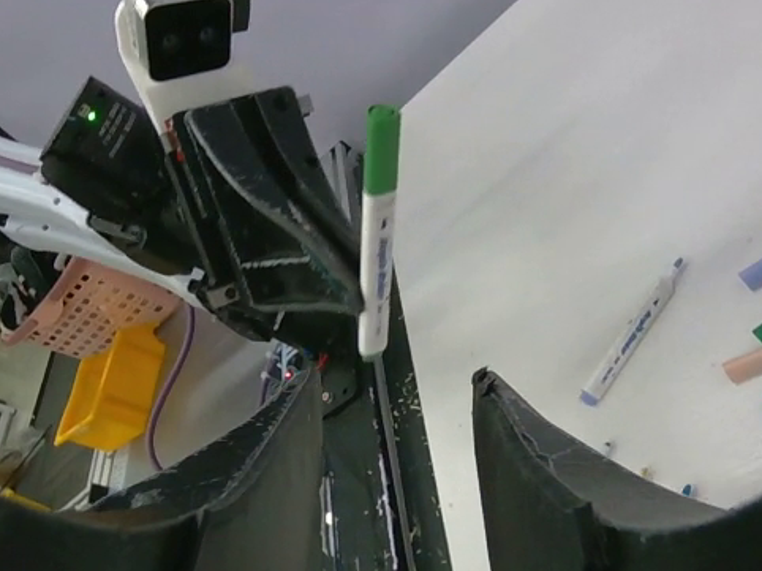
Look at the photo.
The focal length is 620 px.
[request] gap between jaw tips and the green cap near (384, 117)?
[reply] 92 mm
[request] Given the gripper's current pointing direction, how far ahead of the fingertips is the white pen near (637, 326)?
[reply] 159 mm
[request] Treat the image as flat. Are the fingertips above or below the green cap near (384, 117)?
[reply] below
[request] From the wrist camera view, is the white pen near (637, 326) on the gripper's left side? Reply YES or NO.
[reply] NO
